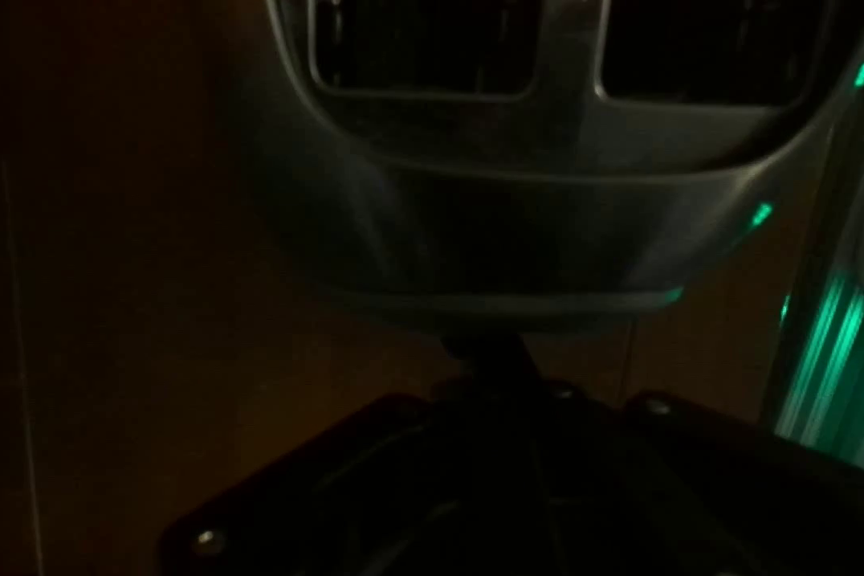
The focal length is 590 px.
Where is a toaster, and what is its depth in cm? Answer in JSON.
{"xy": [558, 229], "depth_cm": 11.0}
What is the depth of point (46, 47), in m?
0.25
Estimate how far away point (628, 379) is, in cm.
31.3
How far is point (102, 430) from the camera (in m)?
0.30
